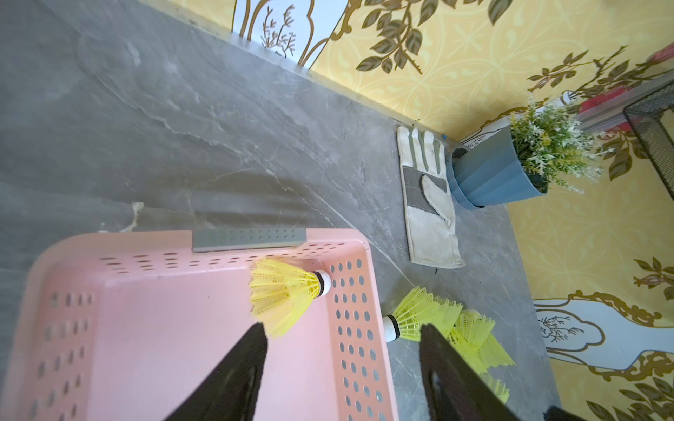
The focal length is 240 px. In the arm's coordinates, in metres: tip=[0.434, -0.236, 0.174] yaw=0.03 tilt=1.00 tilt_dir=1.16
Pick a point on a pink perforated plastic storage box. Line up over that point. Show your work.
Pink perforated plastic storage box: pixel (137, 307)
Where the gripper would land: (243, 321)
Gap right in the picture: about -0.082 m
Gap up in the picture: about 0.010 m
Picture right, in the arm's axes = (cos(yaw), sin(yaw)) = (cos(0.03), sin(0.03)) = (1.000, 0.030)
Picture up, in the arm's axes = (-sin(yaw), cos(yaw)) = (-0.030, 1.000)
Move = gap right * picture right + gap up * picture up = -0.082 * (1.000, 0.030) + 0.010 * (-0.030, 1.000) = (-0.082, 0.008) m
New position = tip + move = (0.434, -0.236) + (-0.082, 0.008) = (0.352, -0.228) m
Distance to move = sqrt((-0.082)^2 + 0.008^2) = 0.082 m
Lined up already (within 0.02 m)? 0.082 >= 0.02, so no
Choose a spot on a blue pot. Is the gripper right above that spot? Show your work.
Blue pot: pixel (488, 179)
Where the gripper would land: (243, 321)
Gap right in the picture: about 0.386 m
Gap up in the picture: about 0.217 m
Picture right, in the arm's axes = (cos(yaw), sin(yaw)) = (cos(0.03), sin(0.03)) = (1.000, 0.030)
Picture up, in the arm's axes = (-sin(yaw), cos(yaw)) = (-0.030, 1.000)
Move = gap right * picture right + gap up * picture up = 0.386 * (1.000, 0.030) + 0.217 * (-0.030, 1.000) = (0.379, 0.229) m
New position = tip + move = (0.434, -0.236) + (0.379, 0.229) = (0.813, -0.007) m
Distance to move = sqrt(0.379^2 + 0.229^2) = 0.443 m
Lined up (within 0.02 m)? 0.443 >= 0.02, so no
